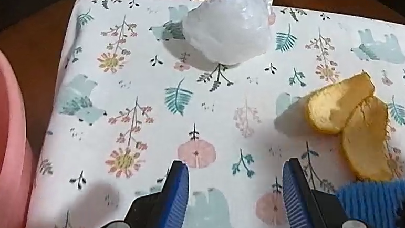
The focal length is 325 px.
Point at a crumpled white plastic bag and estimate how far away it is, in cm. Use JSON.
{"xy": [232, 29], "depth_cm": 21.7}
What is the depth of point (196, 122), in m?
0.209
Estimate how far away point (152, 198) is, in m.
0.095
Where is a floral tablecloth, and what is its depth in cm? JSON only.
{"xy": [145, 100], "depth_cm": 21.3}
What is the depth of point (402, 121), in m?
0.242
